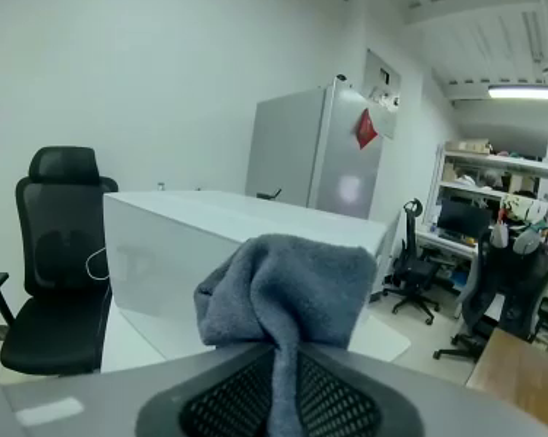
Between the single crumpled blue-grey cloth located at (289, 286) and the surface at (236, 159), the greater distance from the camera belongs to the surface at (236, 159).
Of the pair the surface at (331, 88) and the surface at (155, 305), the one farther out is the surface at (331, 88).
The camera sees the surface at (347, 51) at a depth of 55.8 in.
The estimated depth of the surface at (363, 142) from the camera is 38.2 in.
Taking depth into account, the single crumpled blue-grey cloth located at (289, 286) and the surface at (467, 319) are 67.7 in apart.
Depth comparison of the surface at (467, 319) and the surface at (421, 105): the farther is the surface at (421, 105).
